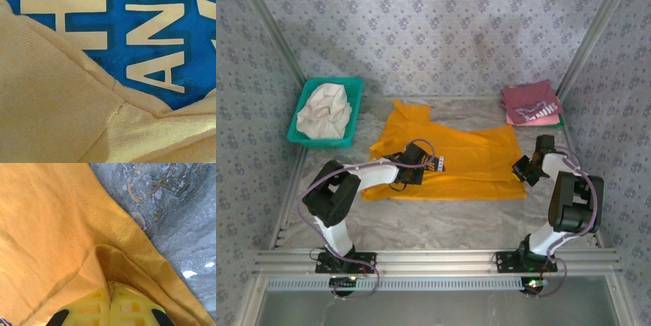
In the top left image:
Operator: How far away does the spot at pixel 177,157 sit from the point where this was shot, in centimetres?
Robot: 8.7
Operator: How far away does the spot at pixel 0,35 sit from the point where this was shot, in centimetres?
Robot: 8.4
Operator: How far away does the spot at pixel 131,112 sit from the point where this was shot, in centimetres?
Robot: 8.3
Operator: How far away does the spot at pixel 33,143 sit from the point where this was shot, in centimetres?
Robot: 8.5
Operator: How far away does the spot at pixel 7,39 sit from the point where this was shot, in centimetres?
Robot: 8.4
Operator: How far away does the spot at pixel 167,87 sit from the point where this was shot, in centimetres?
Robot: 8.9
